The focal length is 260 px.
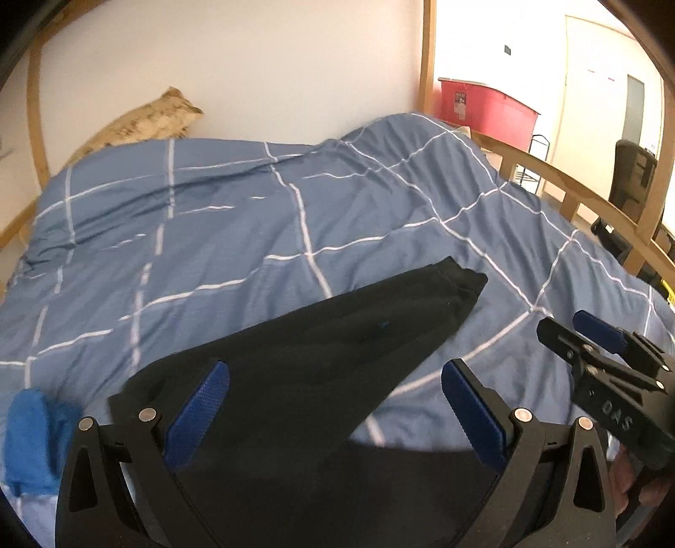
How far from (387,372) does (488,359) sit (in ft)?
0.47

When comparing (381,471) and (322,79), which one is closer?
(381,471)

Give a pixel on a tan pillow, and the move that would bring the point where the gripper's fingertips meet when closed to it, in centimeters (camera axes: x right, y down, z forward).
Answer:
[144, 122], offset (-55.9, -51.7, 36.0)

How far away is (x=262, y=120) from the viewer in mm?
877

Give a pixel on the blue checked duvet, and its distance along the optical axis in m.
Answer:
(211, 236), 0.441 m

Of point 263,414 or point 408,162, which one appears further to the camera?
point 408,162

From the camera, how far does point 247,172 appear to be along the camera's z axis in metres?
0.71

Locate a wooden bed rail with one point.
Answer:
(570, 186)

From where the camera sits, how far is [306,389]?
0.831 ft

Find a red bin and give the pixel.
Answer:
(485,106)

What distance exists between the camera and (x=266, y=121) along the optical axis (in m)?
0.89

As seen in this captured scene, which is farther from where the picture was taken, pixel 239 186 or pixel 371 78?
pixel 371 78

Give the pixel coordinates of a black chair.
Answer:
(633, 181)

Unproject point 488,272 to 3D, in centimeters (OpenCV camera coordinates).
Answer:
(28.2, -2.8, 42.0)

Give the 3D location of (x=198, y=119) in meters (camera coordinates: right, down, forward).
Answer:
(-0.393, -0.484, 0.557)

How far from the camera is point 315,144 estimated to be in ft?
3.31

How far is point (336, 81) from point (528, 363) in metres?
1.18

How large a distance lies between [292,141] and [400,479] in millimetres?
1144

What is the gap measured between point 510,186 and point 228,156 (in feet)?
2.96

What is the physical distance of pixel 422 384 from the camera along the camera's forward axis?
0.914ft

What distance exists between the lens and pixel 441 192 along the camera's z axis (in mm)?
641

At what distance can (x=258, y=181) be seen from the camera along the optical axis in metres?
0.69

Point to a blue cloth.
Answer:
(34,439)
